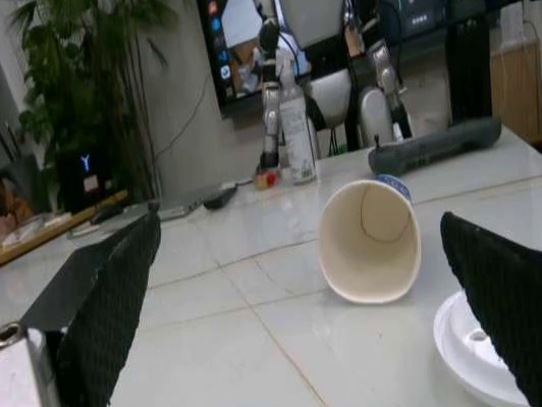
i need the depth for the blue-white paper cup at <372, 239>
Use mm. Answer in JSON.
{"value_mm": 306}
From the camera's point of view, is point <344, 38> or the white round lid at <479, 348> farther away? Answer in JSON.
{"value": "point <344, 38>"}
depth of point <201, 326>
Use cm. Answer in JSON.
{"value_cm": 35.3}
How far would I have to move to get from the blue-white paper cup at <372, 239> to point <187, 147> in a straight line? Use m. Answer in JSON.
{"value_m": 2.836}
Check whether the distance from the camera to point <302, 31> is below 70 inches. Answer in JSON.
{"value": true}
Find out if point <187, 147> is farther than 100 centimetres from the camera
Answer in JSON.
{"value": true}
